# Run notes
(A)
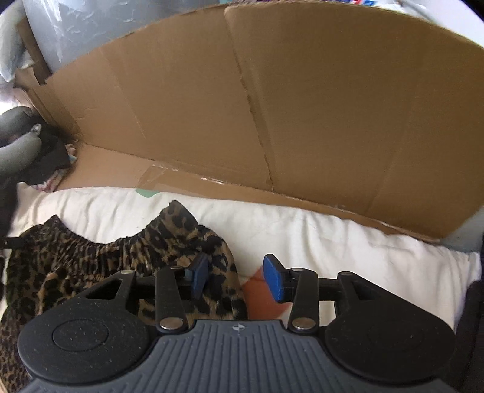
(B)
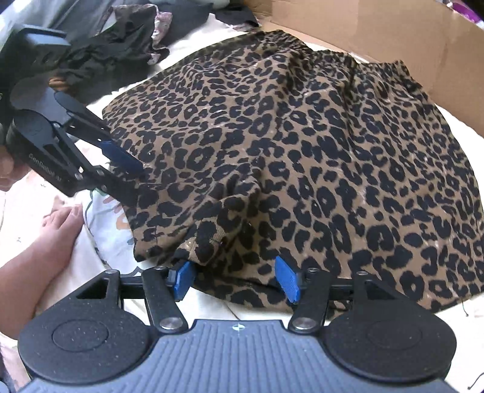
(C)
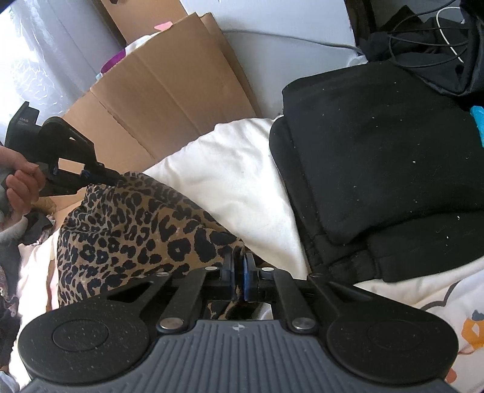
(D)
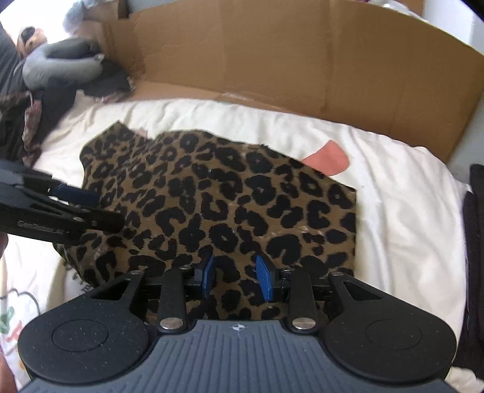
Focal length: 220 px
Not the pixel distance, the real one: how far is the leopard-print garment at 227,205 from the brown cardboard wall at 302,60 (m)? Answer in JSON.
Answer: {"answer_m": 0.270}
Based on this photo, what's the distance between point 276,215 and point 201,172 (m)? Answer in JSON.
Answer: {"answer_m": 0.081}
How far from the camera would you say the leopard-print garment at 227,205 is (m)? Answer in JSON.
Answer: {"answer_m": 0.196}
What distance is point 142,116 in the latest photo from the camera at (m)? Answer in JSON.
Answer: {"answer_m": 0.359}
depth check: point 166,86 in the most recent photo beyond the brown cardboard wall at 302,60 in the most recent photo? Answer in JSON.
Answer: {"answer": true}
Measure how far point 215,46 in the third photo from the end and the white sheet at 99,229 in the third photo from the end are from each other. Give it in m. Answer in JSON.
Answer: {"answer_m": 0.376}
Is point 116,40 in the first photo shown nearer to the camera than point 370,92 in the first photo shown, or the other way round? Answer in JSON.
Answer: {"answer": "point 370,92 in the first photo shown"}
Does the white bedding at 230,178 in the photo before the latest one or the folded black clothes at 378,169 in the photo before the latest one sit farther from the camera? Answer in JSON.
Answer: {"answer": "white bedding"}
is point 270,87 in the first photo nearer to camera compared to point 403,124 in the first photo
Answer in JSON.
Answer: {"answer": false}
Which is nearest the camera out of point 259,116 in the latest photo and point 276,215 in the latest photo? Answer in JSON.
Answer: {"answer": "point 276,215 in the latest photo"}
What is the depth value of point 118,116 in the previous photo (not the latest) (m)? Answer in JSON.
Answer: {"answer_m": 0.342}
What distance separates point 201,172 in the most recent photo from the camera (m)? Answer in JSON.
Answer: {"answer_m": 0.210}
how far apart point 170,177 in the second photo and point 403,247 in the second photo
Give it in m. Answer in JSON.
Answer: {"answer_m": 0.249}
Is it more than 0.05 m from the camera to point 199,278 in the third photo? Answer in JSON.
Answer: {"answer": true}
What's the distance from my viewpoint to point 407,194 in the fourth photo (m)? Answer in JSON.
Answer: {"answer_m": 0.217}
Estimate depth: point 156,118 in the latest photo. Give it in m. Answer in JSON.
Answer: {"answer_m": 0.346}
